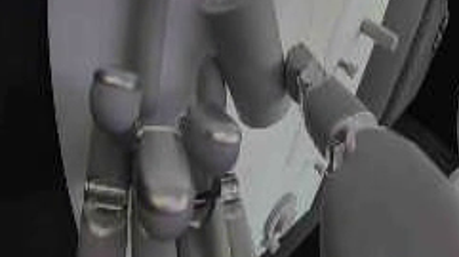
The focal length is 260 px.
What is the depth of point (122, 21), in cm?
9.2
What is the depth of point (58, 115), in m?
0.09
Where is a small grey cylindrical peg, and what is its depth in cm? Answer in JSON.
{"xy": [239, 14], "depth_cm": 10.3}
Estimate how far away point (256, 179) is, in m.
0.25
